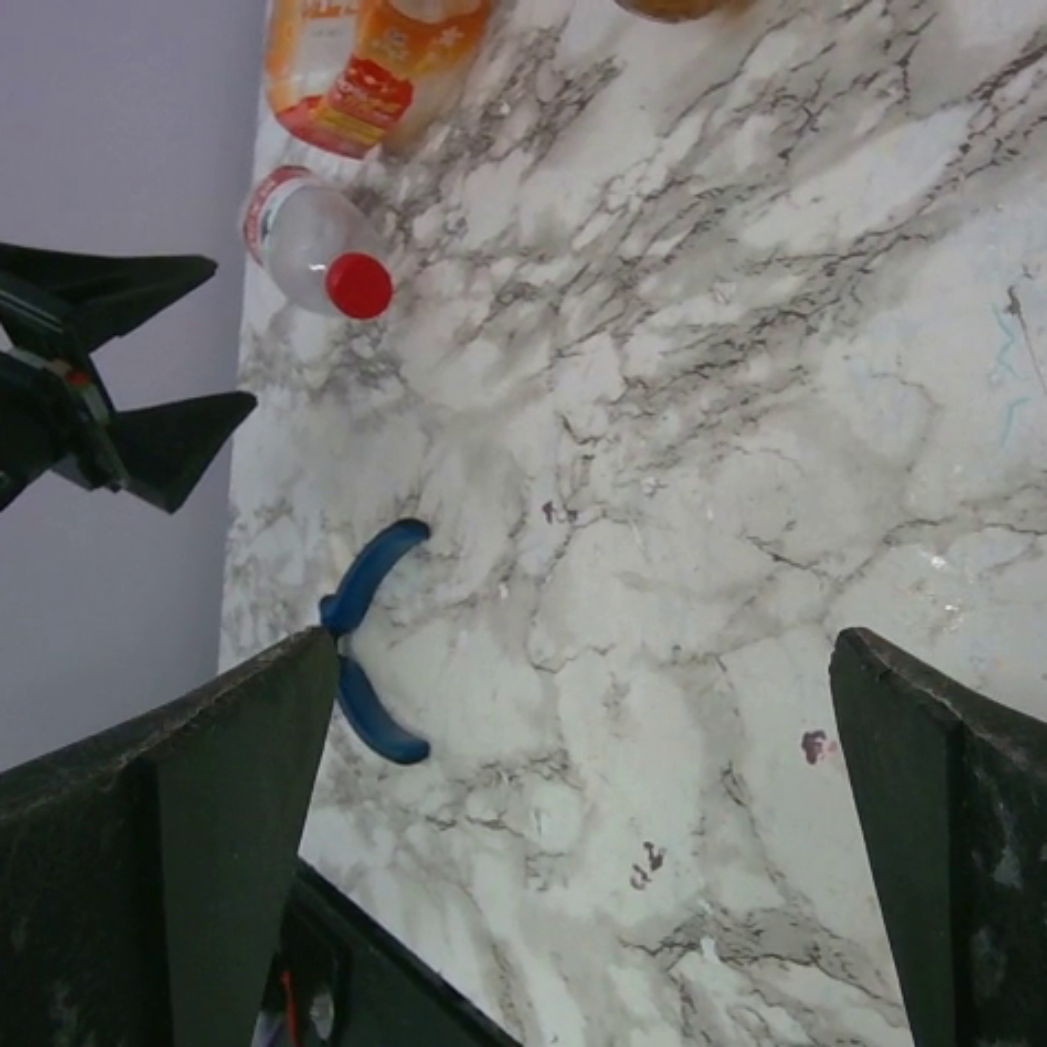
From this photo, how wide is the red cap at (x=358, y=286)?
33 mm
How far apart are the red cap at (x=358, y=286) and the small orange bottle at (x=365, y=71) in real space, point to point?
99 mm
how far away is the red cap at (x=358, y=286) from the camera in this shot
435 mm
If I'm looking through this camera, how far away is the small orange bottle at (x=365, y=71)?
410 mm
